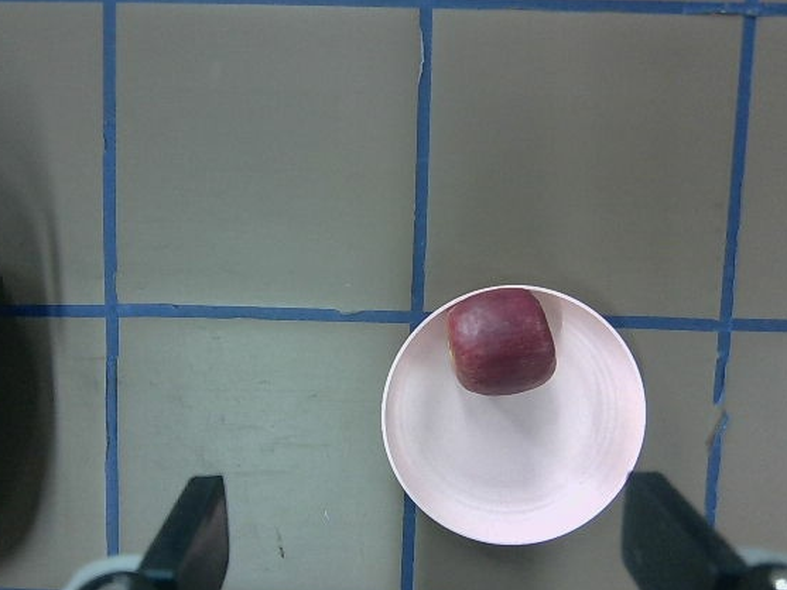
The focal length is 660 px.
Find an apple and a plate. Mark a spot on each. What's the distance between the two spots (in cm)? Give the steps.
Apple: pixel (502, 342), depth ≈ 44.4 cm
Plate: pixel (519, 474), depth ≈ 52.2 cm
Gap across the image ≈ 11.0 cm
Depth gap = 52.2 − 44.4 = 7.8 cm
Straight-line distance = √(gap across the image² + depth gap²) = √(11.0² + 7.8²) = 13.5 cm
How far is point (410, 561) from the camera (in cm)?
53.6
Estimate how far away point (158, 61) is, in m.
0.503
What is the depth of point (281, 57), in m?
0.502
